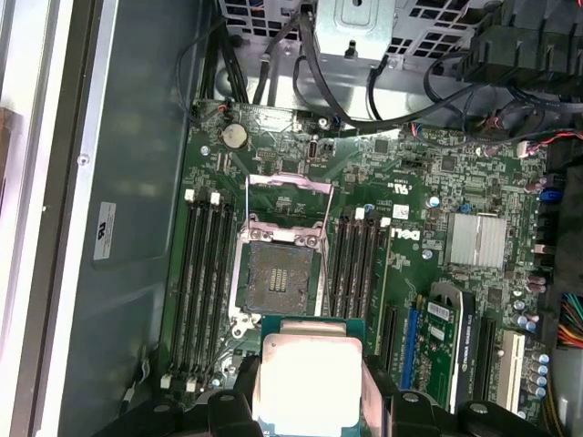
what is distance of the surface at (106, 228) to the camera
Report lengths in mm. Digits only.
190

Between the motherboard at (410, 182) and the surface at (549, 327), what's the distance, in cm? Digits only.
16.0

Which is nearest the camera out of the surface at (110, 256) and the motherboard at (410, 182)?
surface at (110, 256)

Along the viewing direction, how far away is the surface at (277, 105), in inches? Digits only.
12.5

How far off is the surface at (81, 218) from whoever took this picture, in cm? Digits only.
15.0

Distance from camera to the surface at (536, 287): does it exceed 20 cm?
Yes.

